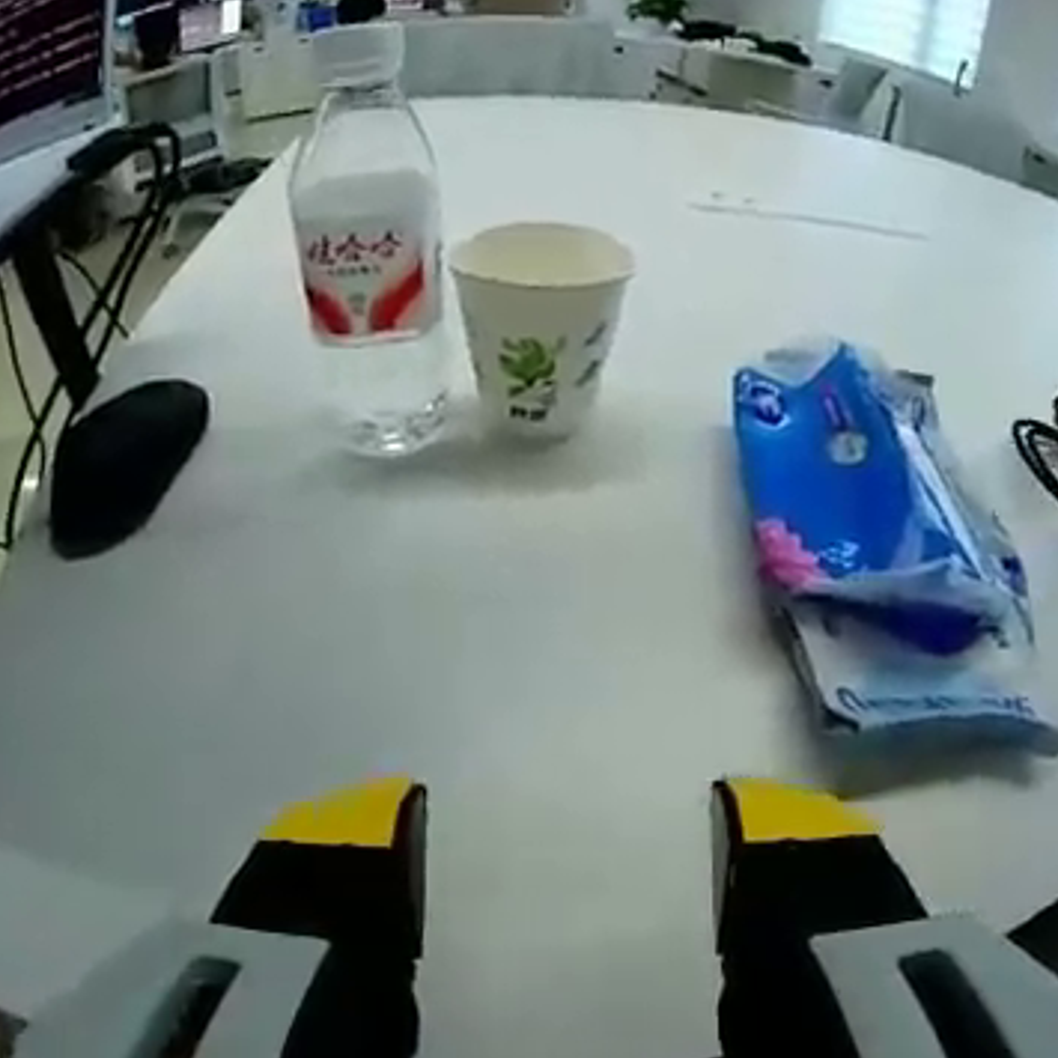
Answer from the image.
If a divider were set up midway between the black mouse and the blue tissue pack, which compartment would the black mouse end up in, from the camera's view: right or left?
Options: right | left
left
Is the black mouse closer to the image's right edge than to its left edge?
Options: no | yes
no
For someone facing the lens head-on, which arm, right or left, could reach the blue tissue pack without crossing their body?
Options: right | left
left
